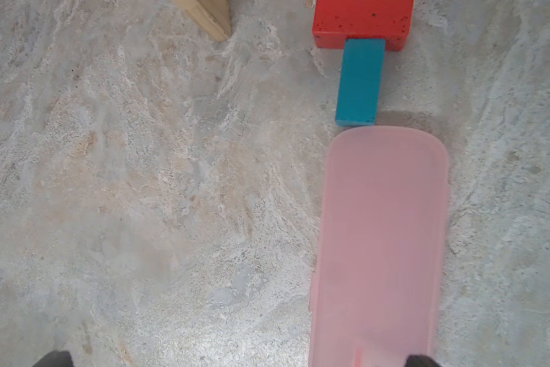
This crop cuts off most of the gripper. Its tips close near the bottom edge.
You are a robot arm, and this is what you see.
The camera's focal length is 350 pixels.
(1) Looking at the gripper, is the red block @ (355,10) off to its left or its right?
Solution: Right!
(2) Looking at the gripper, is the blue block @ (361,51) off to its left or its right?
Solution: Right!
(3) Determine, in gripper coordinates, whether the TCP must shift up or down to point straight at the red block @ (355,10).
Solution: Shift up.
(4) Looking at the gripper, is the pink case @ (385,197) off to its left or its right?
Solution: Right!
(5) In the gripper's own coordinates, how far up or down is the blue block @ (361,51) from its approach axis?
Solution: You'd move 0.05 m up.
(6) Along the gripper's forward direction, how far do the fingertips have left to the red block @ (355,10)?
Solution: 0.18 m along the approach axis.
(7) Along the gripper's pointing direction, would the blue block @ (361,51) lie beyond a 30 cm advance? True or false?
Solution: false
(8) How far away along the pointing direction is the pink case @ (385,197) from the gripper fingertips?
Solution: Estimated 0.14 m.
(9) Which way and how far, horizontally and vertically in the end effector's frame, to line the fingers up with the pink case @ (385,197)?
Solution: Move 0.10 m right and 0.03 m down.
